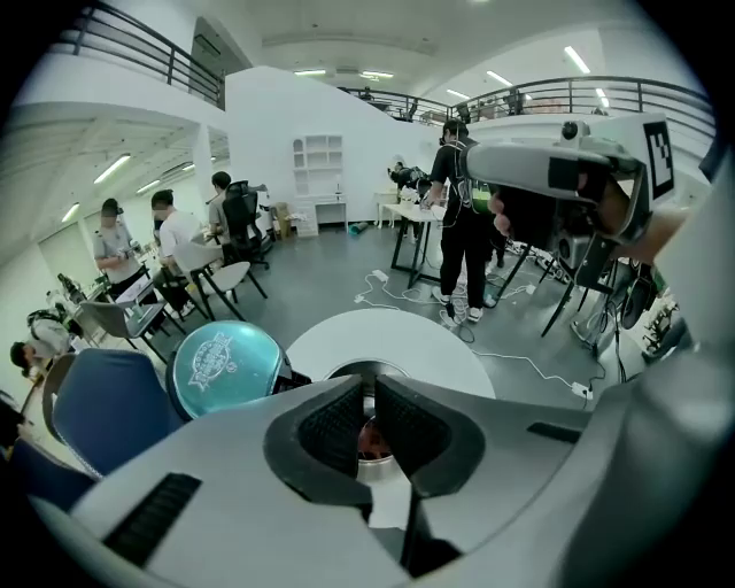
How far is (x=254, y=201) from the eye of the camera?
6.544 ft

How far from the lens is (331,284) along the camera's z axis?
82.11 inches

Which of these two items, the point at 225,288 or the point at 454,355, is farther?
the point at 225,288

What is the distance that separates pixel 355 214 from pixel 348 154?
142.5 centimetres

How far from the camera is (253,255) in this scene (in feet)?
8.287

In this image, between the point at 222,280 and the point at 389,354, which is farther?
the point at 222,280

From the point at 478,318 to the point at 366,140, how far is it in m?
4.291

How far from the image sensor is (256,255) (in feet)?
8.470

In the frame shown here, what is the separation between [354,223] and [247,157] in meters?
2.961

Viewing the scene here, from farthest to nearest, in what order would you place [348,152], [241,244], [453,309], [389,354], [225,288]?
[348,152] → [241,244] → [453,309] → [225,288] → [389,354]

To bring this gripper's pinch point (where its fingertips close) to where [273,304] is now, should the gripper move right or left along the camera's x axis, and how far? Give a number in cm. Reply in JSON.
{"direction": "left", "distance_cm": 103.4}

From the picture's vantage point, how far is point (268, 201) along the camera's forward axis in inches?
125.17

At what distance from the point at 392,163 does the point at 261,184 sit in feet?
10.229

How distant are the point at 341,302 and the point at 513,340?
68.85 inches

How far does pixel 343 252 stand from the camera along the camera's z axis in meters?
2.862

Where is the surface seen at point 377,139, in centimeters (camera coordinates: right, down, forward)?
(22.9, -358.1, 329.4)

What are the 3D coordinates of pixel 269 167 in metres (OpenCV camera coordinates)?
(-2.147, -2.737, 3.012)

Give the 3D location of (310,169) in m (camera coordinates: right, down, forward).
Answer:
(-1.260, -2.724, 3.281)

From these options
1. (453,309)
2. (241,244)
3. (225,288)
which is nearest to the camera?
(225,288)

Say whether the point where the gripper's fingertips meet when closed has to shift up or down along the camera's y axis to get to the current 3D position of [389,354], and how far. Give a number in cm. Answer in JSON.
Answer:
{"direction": "down", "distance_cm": 11.6}

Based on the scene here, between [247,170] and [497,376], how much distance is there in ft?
17.304

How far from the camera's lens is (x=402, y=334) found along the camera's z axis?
50.5cm

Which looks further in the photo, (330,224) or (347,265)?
(330,224)

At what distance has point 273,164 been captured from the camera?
118.73 inches

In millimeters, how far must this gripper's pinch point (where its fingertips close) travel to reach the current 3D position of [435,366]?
375

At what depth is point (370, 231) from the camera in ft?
12.368

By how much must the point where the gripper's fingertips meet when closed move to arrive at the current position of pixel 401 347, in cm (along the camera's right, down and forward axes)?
(8.7, 10.3, 35.9)
